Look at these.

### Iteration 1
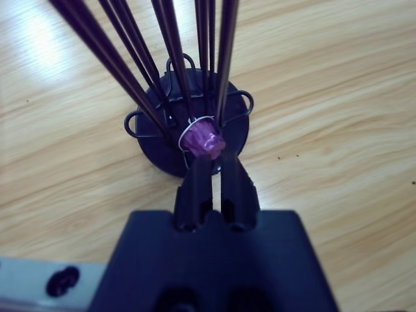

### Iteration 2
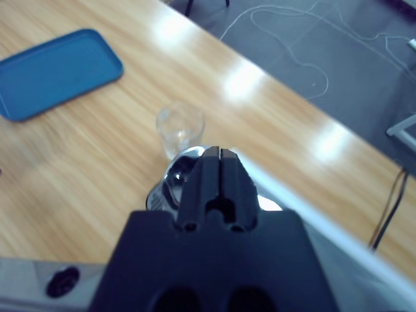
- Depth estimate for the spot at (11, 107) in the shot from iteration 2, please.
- 34.4 centimeters
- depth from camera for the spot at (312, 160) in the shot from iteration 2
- 39.6 centimeters
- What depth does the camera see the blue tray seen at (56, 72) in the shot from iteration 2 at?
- 38.7 centimeters
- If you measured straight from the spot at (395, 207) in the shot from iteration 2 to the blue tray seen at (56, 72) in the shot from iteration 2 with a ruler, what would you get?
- 72.6 centimeters
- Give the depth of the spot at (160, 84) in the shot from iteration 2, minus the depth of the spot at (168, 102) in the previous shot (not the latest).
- 23.1 centimeters
